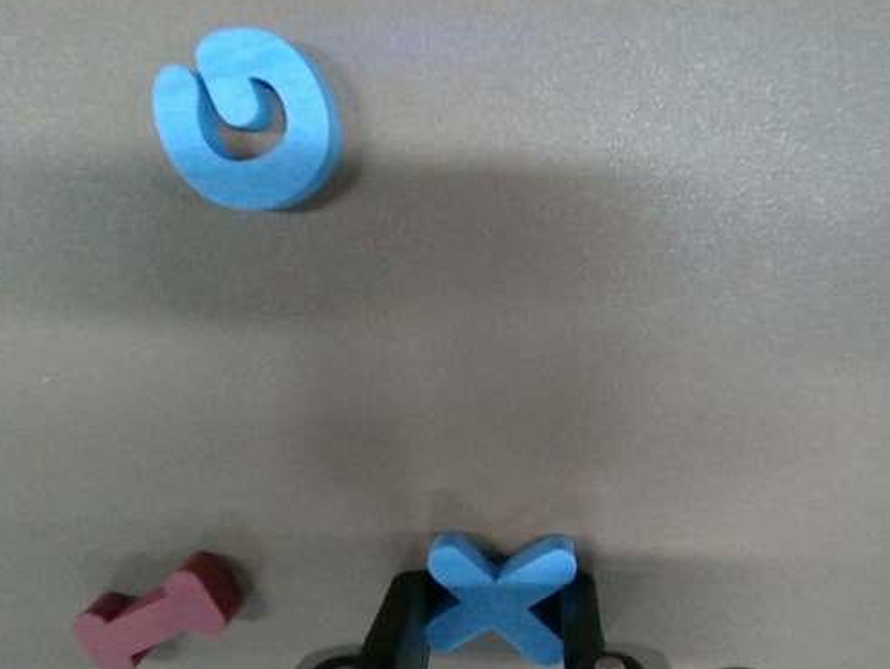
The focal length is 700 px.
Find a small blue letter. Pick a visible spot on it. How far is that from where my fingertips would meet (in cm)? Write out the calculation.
Where the fingertips would meet: at (493, 610), depth ≈ 16.4 cm
Small blue letter: at (240, 60), depth ≈ 12.4 cm
Ahead = object depth - fingertip depth = 12.4 - 16.4 = -4.0 cm
Right of the fingertips ≈ -4.3 cm
Down from the fingertips ≈ -11.3 cm
Distance = √(ahead² + right² + down²) = √((-4.0)² + (-4.3)² + (-11.3)²) = 12.7 cm
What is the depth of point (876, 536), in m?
0.15
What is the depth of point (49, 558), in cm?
15.3
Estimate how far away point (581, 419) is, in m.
0.15
